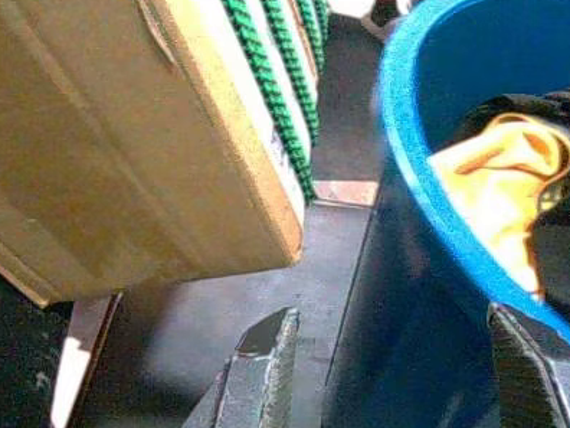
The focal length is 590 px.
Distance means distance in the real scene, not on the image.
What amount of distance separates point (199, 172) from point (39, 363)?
14.5 centimetres

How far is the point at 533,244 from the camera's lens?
30.6cm

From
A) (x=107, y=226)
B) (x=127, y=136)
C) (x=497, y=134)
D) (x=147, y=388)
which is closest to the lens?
(x=127, y=136)

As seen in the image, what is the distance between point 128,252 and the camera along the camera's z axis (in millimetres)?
252

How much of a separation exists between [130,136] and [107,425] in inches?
12.67

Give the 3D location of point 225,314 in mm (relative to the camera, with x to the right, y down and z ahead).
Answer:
(-53, 93, 537)

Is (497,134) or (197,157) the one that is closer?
(197,157)

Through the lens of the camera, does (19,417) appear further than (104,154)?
Yes

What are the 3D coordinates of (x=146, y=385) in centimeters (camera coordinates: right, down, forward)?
(-11.2, 14.0, 47.9)

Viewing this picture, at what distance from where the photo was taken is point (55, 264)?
0.26 m

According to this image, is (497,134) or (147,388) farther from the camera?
(147,388)

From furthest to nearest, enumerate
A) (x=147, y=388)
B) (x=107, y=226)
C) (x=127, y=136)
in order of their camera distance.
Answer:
1. (x=147, y=388)
2. (x=107, y=226)
3. (x=127, y=136)

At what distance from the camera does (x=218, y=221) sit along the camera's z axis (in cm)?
23.0

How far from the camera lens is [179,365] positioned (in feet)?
1.63

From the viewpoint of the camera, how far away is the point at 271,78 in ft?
0.74

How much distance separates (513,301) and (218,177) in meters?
0.11

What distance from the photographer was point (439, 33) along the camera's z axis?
0.30 m

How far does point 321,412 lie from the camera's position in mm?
474

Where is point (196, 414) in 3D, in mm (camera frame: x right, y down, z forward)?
(-12, 28, 80)

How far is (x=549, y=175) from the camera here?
31.3 cm

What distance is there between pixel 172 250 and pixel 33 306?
0.300 ft

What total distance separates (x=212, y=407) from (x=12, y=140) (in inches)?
6.29

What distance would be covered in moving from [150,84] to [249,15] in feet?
0.17
